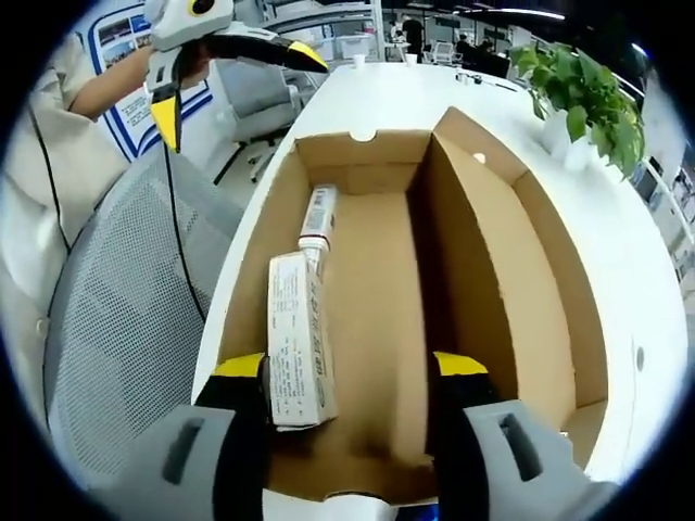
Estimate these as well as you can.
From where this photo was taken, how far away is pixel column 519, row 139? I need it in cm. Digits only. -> 37.1
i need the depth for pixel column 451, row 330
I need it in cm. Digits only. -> 16.5
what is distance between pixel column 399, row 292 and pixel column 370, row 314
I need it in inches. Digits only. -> 1.3
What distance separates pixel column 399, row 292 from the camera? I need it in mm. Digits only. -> 204
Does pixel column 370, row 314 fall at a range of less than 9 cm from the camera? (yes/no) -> no
